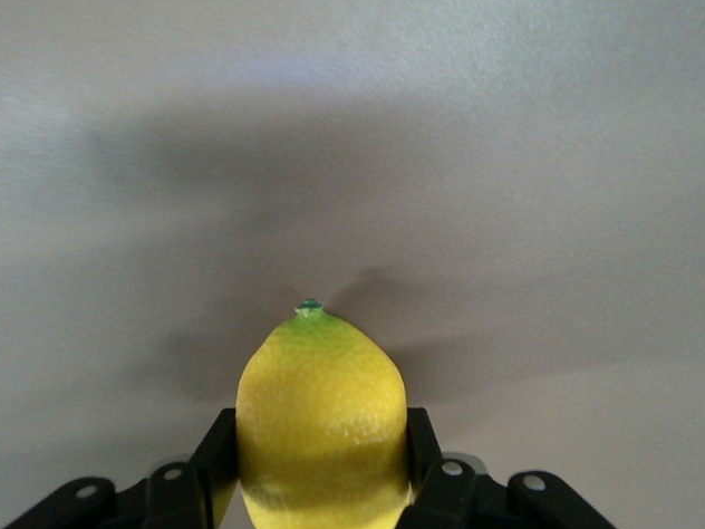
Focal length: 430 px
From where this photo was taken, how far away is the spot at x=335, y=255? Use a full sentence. The z-distance from the camera to the spot at x=335, y=255 is 16.3 cm.
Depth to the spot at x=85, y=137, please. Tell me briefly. The depth of the spot at x=85, y=137 is 15.0 cm.
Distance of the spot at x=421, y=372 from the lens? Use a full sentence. The photo places the spot at x=421, y=372 at a depth of 18.1 cm.
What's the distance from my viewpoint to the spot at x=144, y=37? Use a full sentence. The camera is separated from the spot at x=144, y=37 by 13.8 cm.
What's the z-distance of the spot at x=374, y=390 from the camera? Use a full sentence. In camera coordinates, the spot at x=374, y=390 has a depth of 12.8 cm.
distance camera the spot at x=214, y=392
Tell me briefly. The camera depth at the spot at x=214, y=392 is 18.7 cm.
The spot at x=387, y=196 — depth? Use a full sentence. From the lens, the spot at x=387, y=196 is about 15.5 cm away.
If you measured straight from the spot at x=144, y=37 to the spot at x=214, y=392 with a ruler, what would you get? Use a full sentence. The estimated distance from the spot at x=214, y=392 to the spot at x=144, y=37 is 13.8 cm.
